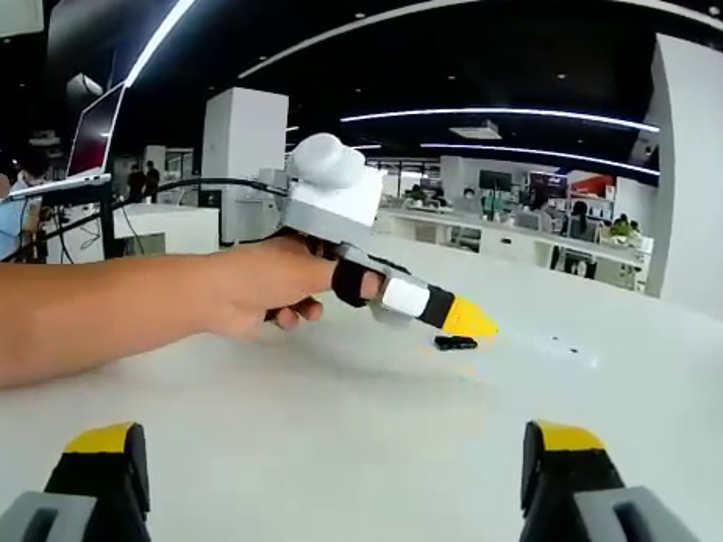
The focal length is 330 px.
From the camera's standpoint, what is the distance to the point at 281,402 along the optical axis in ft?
0.669

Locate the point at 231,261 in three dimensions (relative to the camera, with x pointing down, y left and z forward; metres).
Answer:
(-0.007, 0.090, 0.216)

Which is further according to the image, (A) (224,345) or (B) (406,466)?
(A) (224,345)

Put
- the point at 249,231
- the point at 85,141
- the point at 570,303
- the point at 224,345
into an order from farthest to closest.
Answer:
the point at 249,231
the point at 85,141
the point at 570,303
the point at 224,345

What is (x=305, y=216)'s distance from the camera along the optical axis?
0.757ft

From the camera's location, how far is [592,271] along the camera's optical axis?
338.6 centimetres

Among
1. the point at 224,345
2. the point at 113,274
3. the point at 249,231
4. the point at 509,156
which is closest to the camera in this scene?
the point at 113,274

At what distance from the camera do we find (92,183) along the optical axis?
0.554m

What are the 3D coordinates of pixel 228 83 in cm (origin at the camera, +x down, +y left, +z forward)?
(-276.8, 185.7, 395.6)

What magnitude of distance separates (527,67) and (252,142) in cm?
382.1

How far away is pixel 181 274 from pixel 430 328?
9.99 inches

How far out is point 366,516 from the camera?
0.120 m

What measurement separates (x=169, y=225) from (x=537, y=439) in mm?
2129

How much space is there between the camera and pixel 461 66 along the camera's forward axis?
123.99 inches

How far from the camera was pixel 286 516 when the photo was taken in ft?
0.377

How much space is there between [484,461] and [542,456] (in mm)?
100

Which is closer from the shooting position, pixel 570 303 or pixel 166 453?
pixel 166 453

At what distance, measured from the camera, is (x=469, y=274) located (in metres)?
0.640

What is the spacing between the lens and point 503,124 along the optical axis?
4557mm

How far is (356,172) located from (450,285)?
36.1cm

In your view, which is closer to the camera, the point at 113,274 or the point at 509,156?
the point at 113,274

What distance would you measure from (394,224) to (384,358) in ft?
8.367

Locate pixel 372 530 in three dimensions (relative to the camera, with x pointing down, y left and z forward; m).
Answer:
(0.114, -0.008, 0.112)
